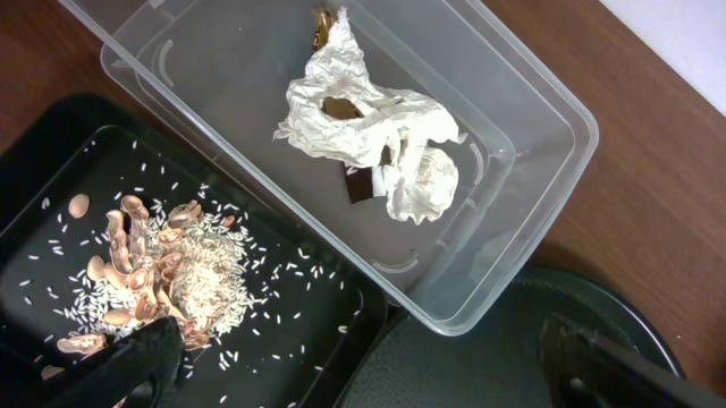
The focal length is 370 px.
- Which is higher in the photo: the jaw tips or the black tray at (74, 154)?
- the black tray at (74, 154)
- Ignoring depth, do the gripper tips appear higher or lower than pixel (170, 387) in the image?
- higher
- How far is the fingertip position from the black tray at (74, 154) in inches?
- approx. 11.4 inches
